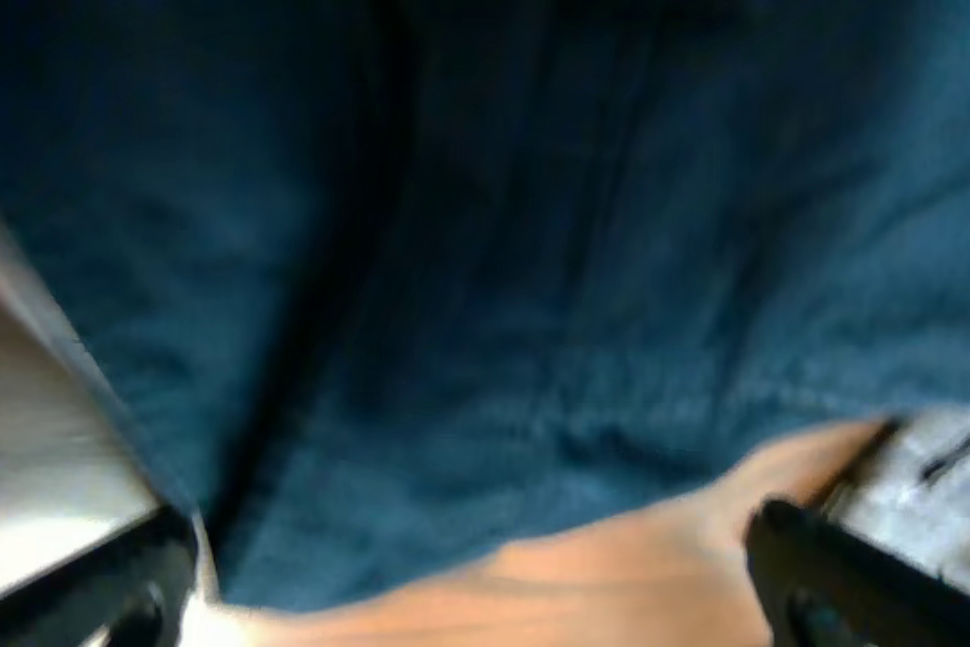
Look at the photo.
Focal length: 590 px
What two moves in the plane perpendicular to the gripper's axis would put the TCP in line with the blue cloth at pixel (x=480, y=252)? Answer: right 0.2 cm; up 4.2 cm
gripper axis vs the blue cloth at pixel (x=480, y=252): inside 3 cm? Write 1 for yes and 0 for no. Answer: 0
